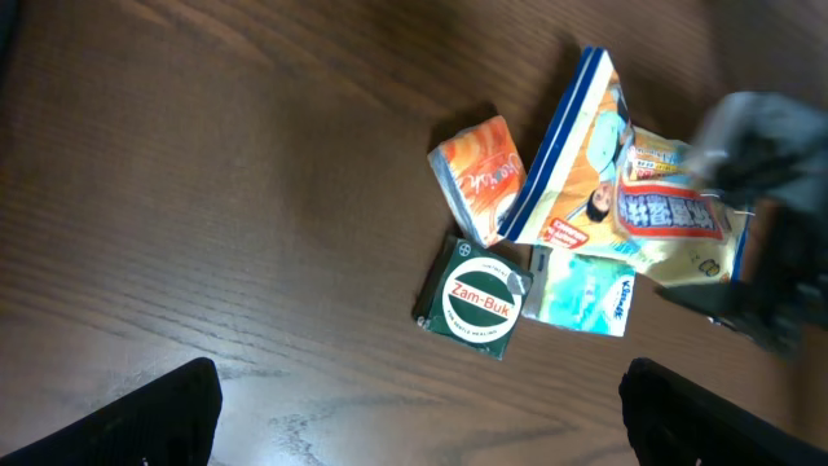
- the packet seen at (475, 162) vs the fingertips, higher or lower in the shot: higher
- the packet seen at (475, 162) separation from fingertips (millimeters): 191
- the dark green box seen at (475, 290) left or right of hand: right
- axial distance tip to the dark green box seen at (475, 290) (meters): 0.16
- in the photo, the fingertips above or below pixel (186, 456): above
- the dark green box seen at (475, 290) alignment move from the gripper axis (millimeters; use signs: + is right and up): 38, -81
